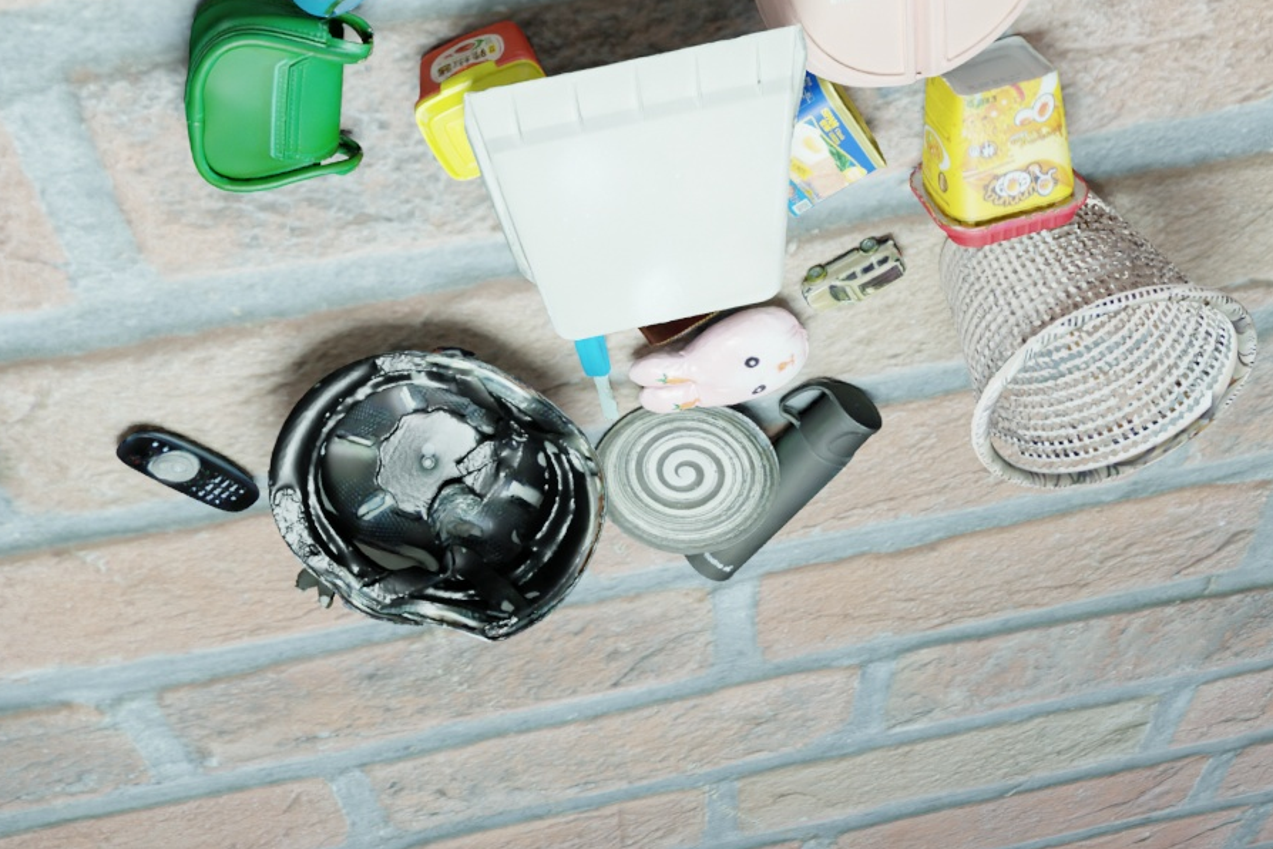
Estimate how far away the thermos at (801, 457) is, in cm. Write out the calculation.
Edge pixels: (857, 386), (692, 566)
Actual span across the view ≈ 24.1 cm
Apparent span = √((857 − 692)² + (566 − 386)²) = 244 px
Focal length ≈ 1310 px
Distance = focal length × actual span / apparent span = 1310 × 24.1 / 244 = 129.4 cm
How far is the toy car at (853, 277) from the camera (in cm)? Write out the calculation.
Edge pixels: (804, 300), (900, 250)
Actual span across the view ≈ 9.3 cm
Apparent span = √((900 − 804)² + (300 − 250)²) = 108 px
Distance = focal length × actual span / apparent span = 1310 × 9.3 / 108 = 112.8 cm
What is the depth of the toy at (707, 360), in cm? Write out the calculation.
Edge pixels: (641, 404), (804, 329)
Actual span across the view ≈ 15.8 cm
Apparent span = √((804 − 641)² + (404 − 329)²) = 179 px
Distance = focal length × actual span / apparent span = 1310 × 15.8 / 179 = 115.6 cm
